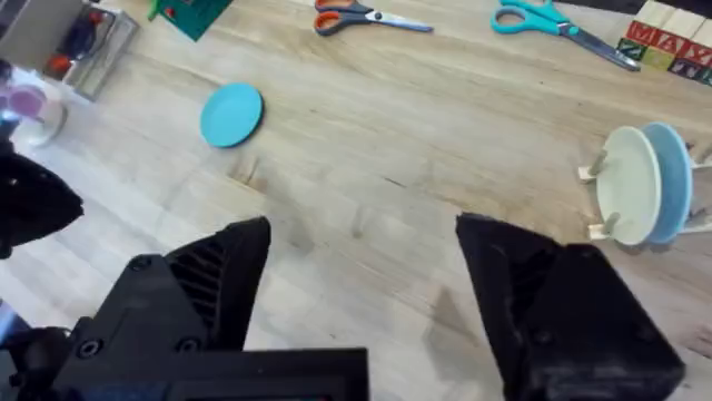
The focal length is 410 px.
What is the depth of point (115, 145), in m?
0.732
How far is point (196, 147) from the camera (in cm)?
67.1
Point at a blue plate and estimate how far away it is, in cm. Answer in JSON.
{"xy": [230, 116], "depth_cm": 66.2}
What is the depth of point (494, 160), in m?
0.511
